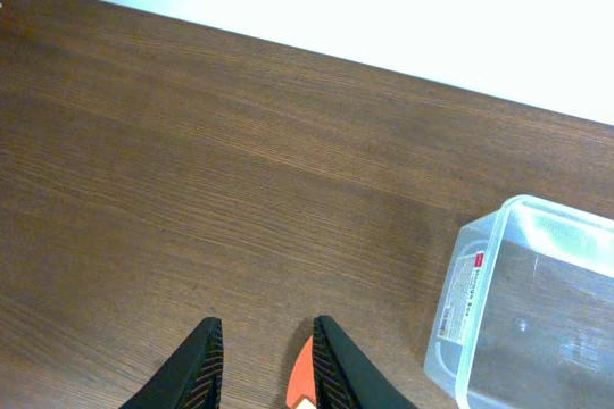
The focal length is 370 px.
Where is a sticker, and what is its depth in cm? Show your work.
Location: (463, 291)
Edges: (449, 341), (472, 254)
Apparent span = sqrt((472 - 449)**2 + (341 - 254)**2) = 90 px
Physical span ~ 8.1 cm
Depth = focal length * physical span / apparent span = 370 * 8.1 / 90 = 33.3 cm
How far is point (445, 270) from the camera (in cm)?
39.0
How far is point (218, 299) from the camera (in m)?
0.387
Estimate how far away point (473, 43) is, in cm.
37.1
